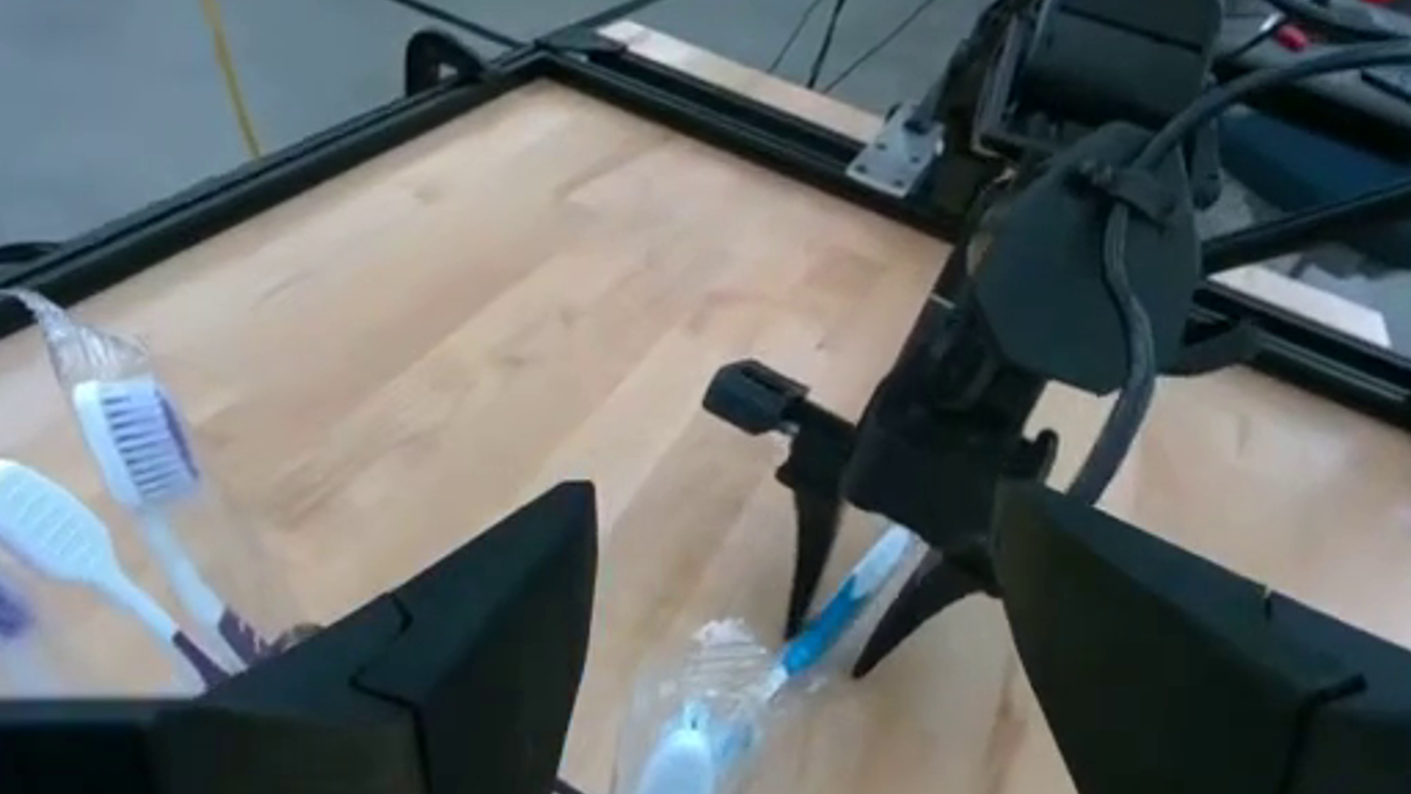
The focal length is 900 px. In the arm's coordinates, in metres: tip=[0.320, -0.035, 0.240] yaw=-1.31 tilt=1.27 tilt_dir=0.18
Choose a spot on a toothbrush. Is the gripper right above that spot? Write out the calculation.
Toothbrush: pixel (28, 511)
Where the gripper would land: (679, 756)
Offset right in the picture ≈ -0.123 m
Offset up in the picture ≈ 0.039 m
Picture right, in the arm's axes = (cos(yaw), sin(yaw)) = (cos(-1.31), sin(-1.31)) = (0.258, -0.966)
Picture up, in the arm's axes = (-sin(yaw), cos(yaw)) = (0.966, 0.258)
Move = offset right × picture right + offset up × picture up = -0.123 × (0.258, -0.966) + 0.039 × (0.966, 0.258) = (0.006, 0.129) m
Goal = tip + move = (0.320, -0.035) + (0.006, 0.129) = (0.326, 0.094) m
Length of the move = √(0.006² + 0.129²) = 0.129 m
Lined up (within 0.02 m)? 0.129 ≥ 0.02, so no
